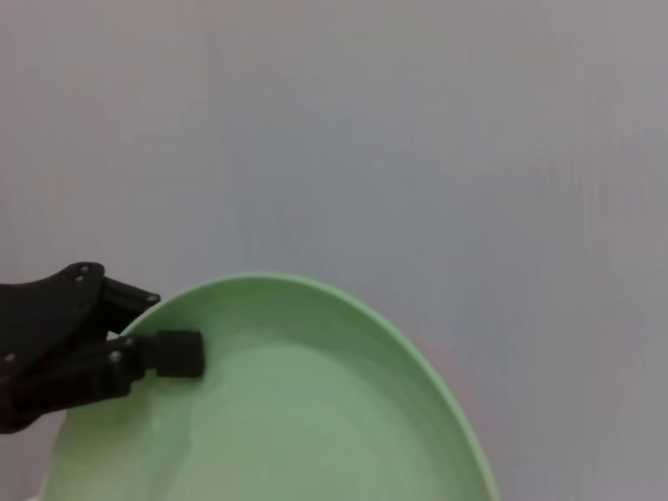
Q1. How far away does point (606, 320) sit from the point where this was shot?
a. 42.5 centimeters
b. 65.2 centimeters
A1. a

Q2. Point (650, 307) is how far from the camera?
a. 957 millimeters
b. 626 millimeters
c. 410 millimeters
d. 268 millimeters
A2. c

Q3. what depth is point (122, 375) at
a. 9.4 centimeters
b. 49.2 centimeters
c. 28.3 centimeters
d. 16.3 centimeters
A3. c

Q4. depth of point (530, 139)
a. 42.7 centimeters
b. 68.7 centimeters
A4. a

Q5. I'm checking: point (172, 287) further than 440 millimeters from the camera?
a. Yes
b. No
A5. a

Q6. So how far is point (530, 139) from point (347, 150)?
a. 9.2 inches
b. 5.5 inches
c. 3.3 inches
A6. b

